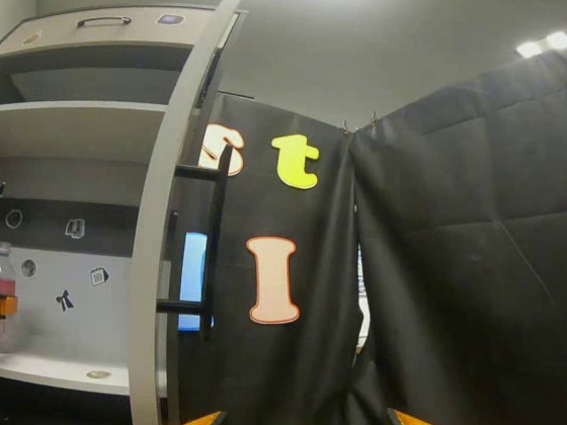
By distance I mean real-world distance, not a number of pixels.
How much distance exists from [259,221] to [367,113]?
0.882 meters

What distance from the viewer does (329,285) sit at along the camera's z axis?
1.019 metres

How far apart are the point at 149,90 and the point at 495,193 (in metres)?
0.889

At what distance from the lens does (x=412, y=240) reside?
873mm

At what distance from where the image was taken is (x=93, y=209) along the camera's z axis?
68.2 cm

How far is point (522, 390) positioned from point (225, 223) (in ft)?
3.091

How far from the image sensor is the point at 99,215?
68.6 centimetres

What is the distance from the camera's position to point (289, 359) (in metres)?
0.906

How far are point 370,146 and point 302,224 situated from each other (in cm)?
44.1

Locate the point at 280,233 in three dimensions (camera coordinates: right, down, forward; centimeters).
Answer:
(-0.8, 7.5, 103.2)

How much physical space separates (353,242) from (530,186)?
25.21 inches

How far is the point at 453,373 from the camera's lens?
62.7 centimetres

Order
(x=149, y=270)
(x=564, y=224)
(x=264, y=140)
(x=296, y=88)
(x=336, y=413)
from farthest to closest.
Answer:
(x=296, y=88) > (x=264, y=140) > (x=336, y=413) > (x=564, y=224) > (x=149, y=270)

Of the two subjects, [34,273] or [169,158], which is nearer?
[169,158]

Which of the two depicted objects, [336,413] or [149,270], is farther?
[336,413]

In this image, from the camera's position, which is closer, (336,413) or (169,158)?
(169,158)

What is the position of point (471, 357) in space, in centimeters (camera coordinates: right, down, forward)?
(45.1, 37.1, 59.6)

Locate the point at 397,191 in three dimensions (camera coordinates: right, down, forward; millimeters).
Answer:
(354, -85, 973)

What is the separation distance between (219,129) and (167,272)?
83.5cm

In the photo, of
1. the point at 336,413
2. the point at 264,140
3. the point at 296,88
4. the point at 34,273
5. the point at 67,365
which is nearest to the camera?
the point at 67,365

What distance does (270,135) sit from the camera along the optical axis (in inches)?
46.41

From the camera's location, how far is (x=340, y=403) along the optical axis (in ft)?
2.867

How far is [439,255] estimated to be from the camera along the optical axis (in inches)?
30.23
